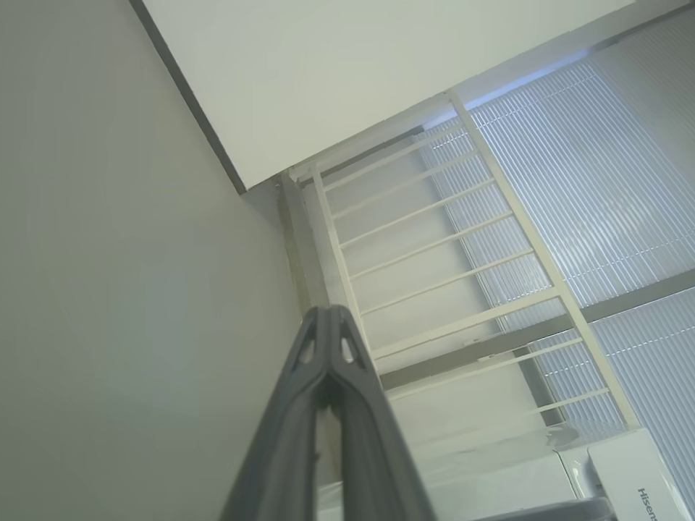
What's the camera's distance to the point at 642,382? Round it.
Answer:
1.07 meters
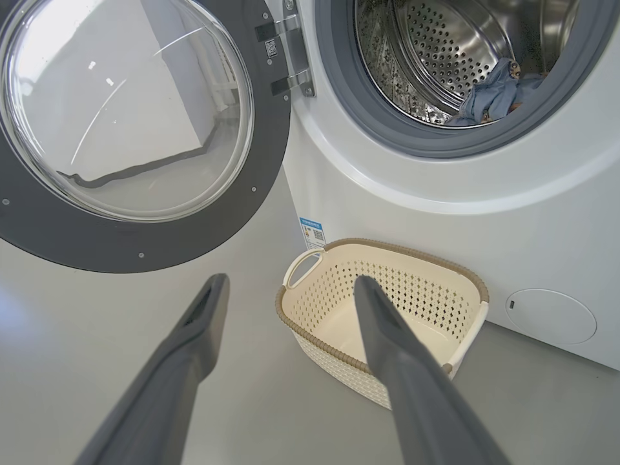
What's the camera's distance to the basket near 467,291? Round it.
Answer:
0.47 meters
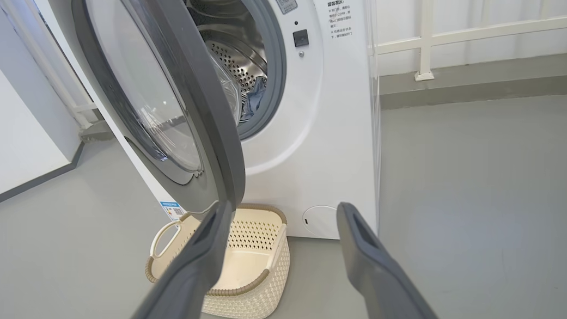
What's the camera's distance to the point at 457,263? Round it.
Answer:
0.51 meters
